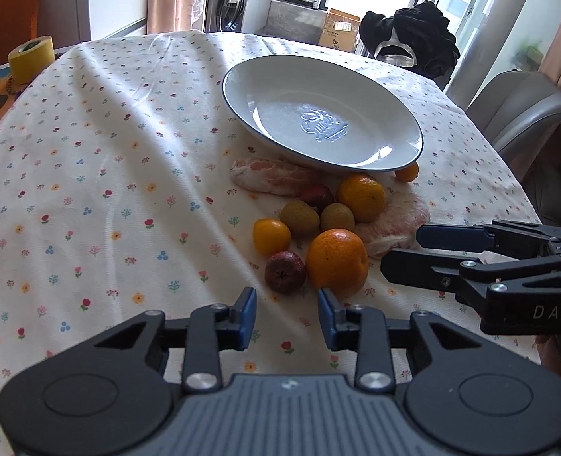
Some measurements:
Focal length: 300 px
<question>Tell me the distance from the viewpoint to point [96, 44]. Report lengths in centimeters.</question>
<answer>35.6 centimeters</answer>
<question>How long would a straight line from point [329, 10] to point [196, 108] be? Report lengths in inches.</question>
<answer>96.8 inches</answer>
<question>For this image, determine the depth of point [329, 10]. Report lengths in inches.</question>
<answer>78.0 inches</answer>
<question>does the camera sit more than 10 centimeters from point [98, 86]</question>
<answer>yes</answer>
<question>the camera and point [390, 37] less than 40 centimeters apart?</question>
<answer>no</answer>
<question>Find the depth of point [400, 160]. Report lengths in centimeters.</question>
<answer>24.9 centimeters</answer>
